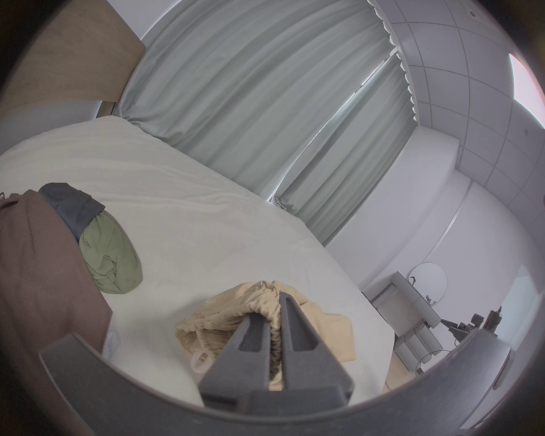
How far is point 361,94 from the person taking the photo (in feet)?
3.489

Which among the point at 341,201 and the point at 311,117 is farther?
the point at 341,201

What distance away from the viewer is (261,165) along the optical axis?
1.194 metres

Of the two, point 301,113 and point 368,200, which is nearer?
point 301,113

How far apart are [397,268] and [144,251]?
2.475 metres

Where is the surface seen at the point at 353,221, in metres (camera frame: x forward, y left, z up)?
(2.045, -1.226, -0.046)

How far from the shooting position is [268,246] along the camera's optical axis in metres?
0.618

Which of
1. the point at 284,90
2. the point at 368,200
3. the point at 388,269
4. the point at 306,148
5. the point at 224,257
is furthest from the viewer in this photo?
the point at 368,200

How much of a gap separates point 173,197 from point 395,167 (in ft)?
8.840

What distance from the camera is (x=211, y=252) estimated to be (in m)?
0.369

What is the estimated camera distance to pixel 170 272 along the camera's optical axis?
9.48 inches

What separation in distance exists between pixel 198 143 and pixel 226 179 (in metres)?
0.331

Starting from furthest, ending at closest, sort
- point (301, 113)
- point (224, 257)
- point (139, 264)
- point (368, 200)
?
point (368, 200)
point (301, 113)
point (224, 257)
point (139, 264)

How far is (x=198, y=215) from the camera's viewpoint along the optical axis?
1.502ft

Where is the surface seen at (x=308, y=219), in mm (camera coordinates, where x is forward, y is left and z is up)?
(1838, -457, -17)

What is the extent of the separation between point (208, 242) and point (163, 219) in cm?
13.8

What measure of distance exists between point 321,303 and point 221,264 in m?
0.403

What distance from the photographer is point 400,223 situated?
160.8cm

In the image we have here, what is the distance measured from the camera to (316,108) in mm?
1036

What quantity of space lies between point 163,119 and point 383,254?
2680 millimetres

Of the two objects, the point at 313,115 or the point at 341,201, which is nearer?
the point at 313,115

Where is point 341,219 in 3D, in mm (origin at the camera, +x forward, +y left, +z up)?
(2023, -1012, -20)

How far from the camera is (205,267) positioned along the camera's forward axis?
1.031 ft
